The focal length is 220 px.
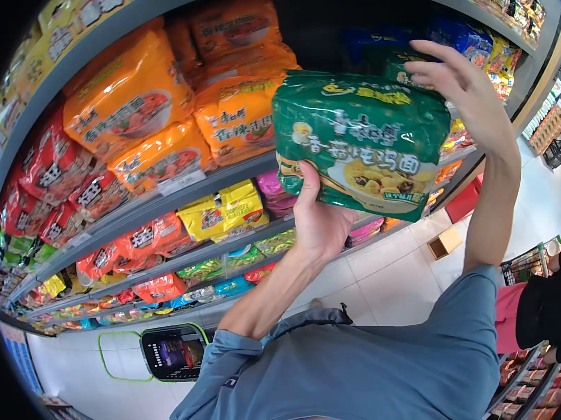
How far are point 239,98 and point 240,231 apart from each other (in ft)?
1.393

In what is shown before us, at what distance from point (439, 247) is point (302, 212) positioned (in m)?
1.783

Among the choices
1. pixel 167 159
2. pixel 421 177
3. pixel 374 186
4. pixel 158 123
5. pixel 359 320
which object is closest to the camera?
pixel 421 177

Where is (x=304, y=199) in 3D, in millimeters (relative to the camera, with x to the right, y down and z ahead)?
(28, -13, 254)

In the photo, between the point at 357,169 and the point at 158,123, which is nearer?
the point at 357,169

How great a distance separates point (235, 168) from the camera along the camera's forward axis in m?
0.418

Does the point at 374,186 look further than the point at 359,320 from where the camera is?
No

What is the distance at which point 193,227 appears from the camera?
0.469 metres

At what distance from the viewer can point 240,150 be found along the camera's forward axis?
0.387 m

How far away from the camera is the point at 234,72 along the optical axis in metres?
0.349

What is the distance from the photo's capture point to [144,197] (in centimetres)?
38.5

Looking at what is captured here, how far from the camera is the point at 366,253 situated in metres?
1.486

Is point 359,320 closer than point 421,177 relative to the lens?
No

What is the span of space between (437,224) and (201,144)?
1931 mm

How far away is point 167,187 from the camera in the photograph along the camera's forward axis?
39.1 centimetres

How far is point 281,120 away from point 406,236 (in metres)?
1.651

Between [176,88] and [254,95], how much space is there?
0.419 ft

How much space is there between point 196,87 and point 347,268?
146.2 cm

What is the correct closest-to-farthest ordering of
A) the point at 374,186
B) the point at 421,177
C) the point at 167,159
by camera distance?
the point at 421,177 → the point at 374,186 → the point at 167,159

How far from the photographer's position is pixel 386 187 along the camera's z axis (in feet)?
0.693

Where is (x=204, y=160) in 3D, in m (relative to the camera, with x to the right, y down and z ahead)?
(-0.144, -0.092, 0.381)

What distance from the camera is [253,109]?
1.038 ft

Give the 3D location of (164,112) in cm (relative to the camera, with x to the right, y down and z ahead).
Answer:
(-18.1, -14.5, 26.6)
